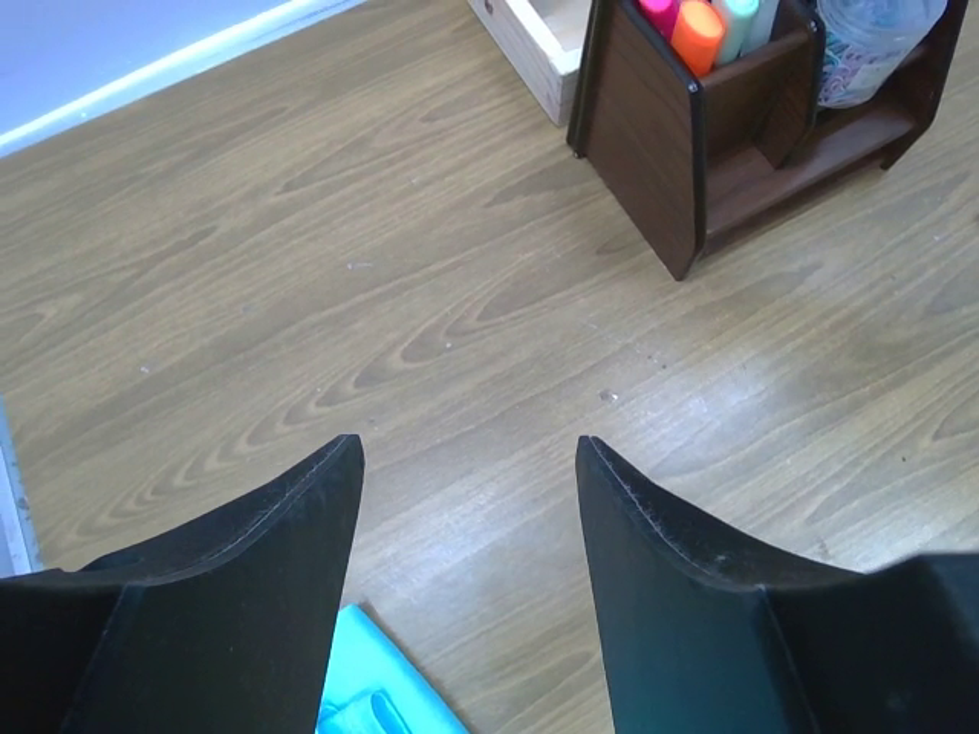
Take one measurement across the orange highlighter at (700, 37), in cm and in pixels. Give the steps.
Real size ≈ 2.4 cm
Edge pixels: (673, 31), (721, 43)
Apparent size = √((721 - 673)² + (43 - 31)²) = 49 px
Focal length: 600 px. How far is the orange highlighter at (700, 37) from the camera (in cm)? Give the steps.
Distance = focal length · real size / apparent size = 600 · 2.4 / 49 = 29.4 cm
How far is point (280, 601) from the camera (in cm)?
9.4
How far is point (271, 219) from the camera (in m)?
0.44
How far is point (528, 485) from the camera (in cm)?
36.7
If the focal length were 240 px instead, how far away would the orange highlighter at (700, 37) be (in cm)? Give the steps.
Distance = focal length · real size / apparent size = 240 · 2.4 / 49 = 11.8 cm
